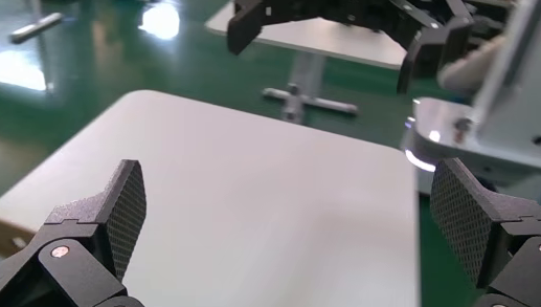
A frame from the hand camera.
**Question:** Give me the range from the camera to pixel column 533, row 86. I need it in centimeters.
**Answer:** 173.2 cm.

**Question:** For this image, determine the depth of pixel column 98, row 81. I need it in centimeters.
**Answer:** 266.9 cm.

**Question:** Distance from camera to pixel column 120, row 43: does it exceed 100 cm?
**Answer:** Yep.

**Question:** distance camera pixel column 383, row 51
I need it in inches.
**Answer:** 54.1 in.

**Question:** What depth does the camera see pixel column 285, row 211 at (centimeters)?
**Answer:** 70.9 cm.

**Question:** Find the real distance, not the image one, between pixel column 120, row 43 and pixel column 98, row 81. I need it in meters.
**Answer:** 0.609 m.

